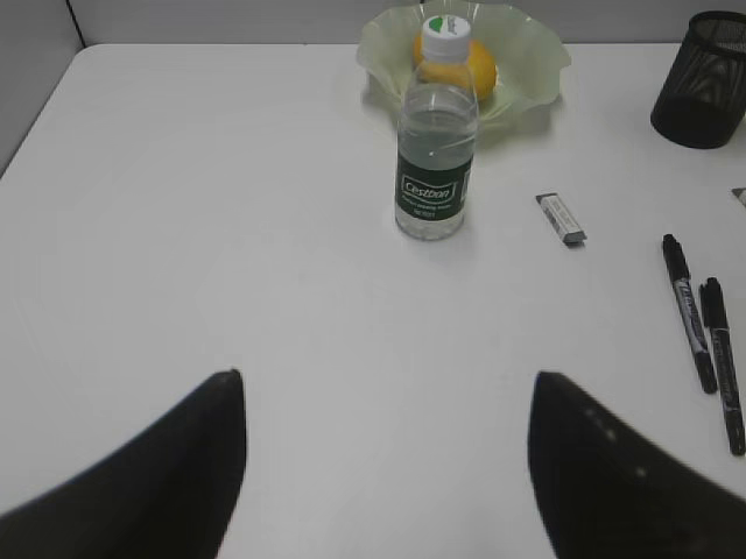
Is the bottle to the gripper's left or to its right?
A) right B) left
A
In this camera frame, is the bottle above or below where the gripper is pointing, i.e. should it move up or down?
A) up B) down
A
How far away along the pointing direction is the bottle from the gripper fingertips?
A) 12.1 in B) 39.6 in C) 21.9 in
A
